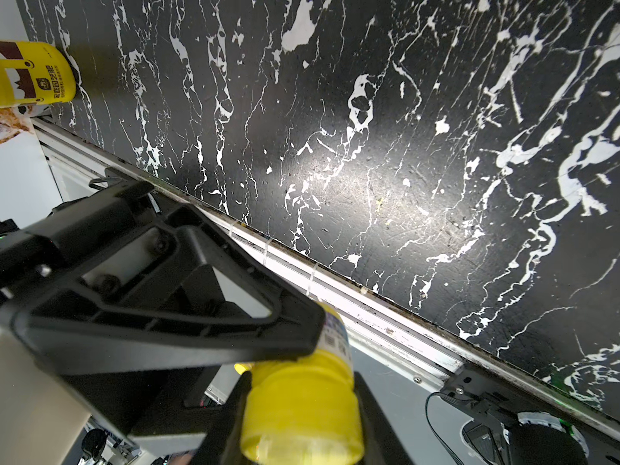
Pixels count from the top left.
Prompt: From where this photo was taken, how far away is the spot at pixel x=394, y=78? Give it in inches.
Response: 8.5 in

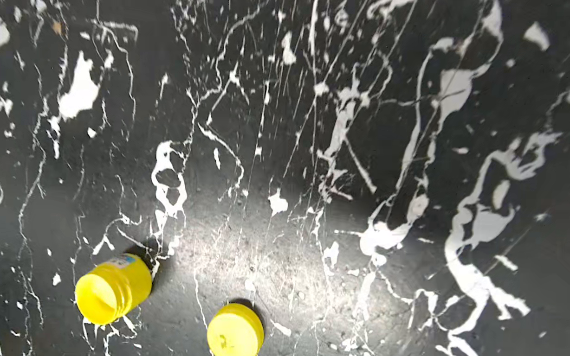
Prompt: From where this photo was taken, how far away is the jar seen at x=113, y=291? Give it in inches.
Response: 6.6 in

